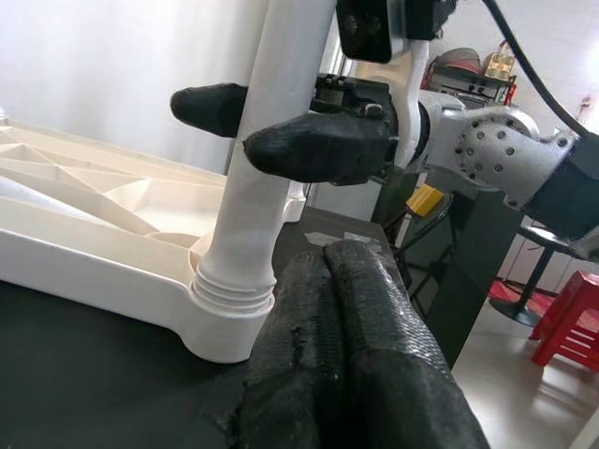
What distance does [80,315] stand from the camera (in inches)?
10.79

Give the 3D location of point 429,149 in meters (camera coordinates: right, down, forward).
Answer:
(0.089, -0.050, 0.272)

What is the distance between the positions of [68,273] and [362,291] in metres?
0.28

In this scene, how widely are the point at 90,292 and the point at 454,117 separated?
0.950 ft

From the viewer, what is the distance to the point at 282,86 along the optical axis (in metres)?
0.21

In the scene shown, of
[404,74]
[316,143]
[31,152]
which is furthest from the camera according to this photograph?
[31,152]

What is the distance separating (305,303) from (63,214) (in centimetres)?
28.7

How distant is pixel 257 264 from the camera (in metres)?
0.26

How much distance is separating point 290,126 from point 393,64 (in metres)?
0.10

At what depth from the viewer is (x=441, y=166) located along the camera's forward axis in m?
0.28

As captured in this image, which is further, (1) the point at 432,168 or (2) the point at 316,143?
(1) the point at 432,168

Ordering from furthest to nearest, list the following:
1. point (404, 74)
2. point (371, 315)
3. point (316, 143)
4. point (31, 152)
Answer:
point (31, 152) → point (404, 74) → point (316, 143) → point (371, 315)

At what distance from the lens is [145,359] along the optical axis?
25.4 centimetres

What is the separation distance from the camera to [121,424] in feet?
0.68

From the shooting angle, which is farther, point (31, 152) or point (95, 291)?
point (31, 152)

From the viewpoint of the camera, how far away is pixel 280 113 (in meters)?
0.21

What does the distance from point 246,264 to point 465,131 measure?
175 millimetres

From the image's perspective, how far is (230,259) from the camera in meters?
0.25

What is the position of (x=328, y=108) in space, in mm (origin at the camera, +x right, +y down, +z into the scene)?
(15, -66, 227)

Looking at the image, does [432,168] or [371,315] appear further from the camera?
[432,168]

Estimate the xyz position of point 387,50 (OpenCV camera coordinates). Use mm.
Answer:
(45, -91, 207)

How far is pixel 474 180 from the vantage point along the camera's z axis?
0.28m

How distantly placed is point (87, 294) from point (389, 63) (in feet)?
0.86
